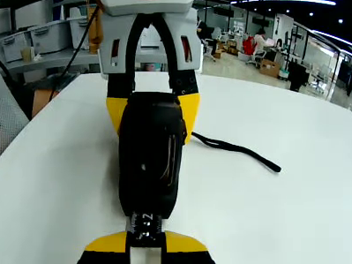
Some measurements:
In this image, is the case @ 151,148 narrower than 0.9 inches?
no
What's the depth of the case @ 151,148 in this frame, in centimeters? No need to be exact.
about 12 centimeters
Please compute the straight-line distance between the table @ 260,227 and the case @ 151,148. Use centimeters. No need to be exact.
about 12 centimeters
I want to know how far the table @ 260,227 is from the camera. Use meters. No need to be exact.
about 0.13 meters
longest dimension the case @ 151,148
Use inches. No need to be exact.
about 4 inches
